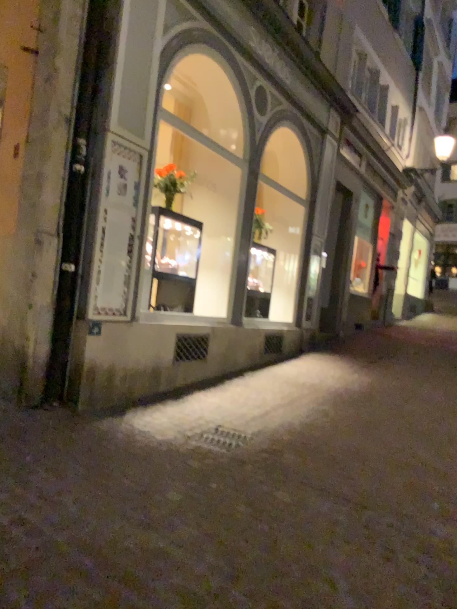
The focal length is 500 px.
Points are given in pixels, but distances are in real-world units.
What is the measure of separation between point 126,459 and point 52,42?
11.4ft

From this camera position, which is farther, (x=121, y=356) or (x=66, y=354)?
(x=121, y=356)

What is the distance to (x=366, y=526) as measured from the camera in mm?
2641

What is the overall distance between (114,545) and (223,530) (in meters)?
0.53

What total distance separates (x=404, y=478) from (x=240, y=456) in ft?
3.64

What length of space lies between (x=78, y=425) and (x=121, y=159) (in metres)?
2.33

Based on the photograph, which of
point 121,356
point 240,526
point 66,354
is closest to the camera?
point 240,526

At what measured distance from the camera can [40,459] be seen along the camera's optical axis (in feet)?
9.61

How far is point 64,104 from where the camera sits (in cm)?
420

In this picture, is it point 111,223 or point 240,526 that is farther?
point 111,223

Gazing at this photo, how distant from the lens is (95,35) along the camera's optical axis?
14.0ft

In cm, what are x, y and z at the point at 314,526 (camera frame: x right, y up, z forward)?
(44, -116, 255)

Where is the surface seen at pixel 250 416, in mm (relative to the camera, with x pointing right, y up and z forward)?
(197, -1049, 4453)

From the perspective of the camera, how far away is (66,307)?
168 inches

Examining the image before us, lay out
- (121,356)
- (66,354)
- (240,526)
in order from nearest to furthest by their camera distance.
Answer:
(240,526) < (66,354) < (121,356)

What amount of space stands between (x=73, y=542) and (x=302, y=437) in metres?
2.21

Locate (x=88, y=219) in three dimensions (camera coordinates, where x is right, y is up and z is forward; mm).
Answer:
(-1179, 667, 4250)

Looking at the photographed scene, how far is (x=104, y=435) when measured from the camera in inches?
138

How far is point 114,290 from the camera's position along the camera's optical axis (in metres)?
4.58

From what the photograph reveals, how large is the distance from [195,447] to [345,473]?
1.03 meters

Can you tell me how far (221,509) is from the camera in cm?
260

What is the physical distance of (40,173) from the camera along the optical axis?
13.9ft
